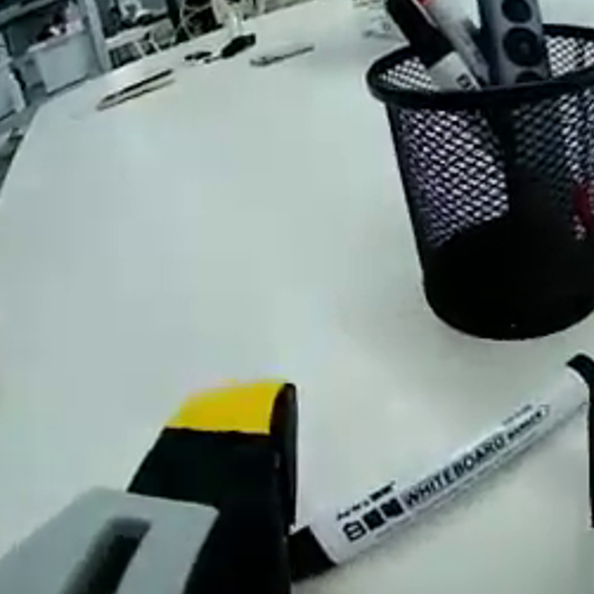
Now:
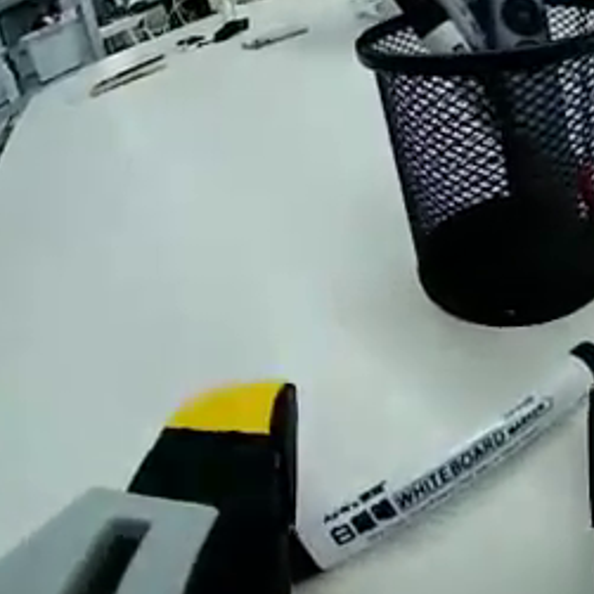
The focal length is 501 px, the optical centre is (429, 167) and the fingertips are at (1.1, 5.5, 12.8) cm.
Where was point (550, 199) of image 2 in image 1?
[547, 221]
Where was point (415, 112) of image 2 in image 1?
[422, 141]
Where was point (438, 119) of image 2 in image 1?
[444, 149]
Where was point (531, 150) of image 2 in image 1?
[531, 177]
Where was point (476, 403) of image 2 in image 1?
[477, 409]
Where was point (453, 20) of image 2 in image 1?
[457, 51]
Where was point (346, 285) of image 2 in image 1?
[351, 299]
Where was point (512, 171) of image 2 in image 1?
[513, 197]
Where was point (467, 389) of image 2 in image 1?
[467, 395]
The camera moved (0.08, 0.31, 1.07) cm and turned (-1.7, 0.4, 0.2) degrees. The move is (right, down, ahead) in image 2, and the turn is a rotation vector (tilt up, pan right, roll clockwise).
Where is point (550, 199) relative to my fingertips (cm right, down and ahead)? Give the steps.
Match in image 1: (547, 221)
Lens distortion: small
Without the rotation = (547, 221) rotated by (1.7, -0.4, -0.2) degrees = (543, 206)
Parallax in x = 543 - 550 = -7 px, too small to triangulate
Depth by eye ≈ 14.6 cm
Right of the camera = (x - centre x) * depth / focal length = (550 - 429) * 14.6 / 501 = 3.5 cm
Down from the camera = (y - centre y) * depth / focal length = (199 - 167) * 14.6 / 501 = 0.9 cm
From the fingertips = (right, down, depth) - fingertips = (3.5, 0.9, 14.6) - (1.1, 5.5, 12.8) = (2.4, -4.6, 1.8) cm
Between the fingers? no
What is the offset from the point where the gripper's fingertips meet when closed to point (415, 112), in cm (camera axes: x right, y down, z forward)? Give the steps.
Match in image 1: (422, 141)
Lens distortion: small
Without the rotation = (422, 141) rotated by (1.7, -0.4, -0.2) degrees = (418, 126)
Parallax in y = 126 - 112 = 14 px
Pixels from centre = 126 - 167 = -41 px
Depth = (focal length * move down - pixels from centre * move ahead) / parallax = (501 * 0.31 - (-41) * 1.07) / 14 = (155.31 - (-43.87)) / 14 = 199.18 / 14 = 14.2 cm
Right of the camera = (x - centre x) * depth / focal length = (415 - 429) * 14.2 / 501 = -0.4 cm
Down from the camera = (y - centre y) * depth / focal length = (112 - 167) * 14.2 / 501 = -1.6 cm
From the fingertips = (right, down, depth) - fingertips = (-0.4, -1.6, 14.2) - (1.1, 5.5, 12.8) = (-1.5, -7.1, 1.4) cm
Between the fingers? no
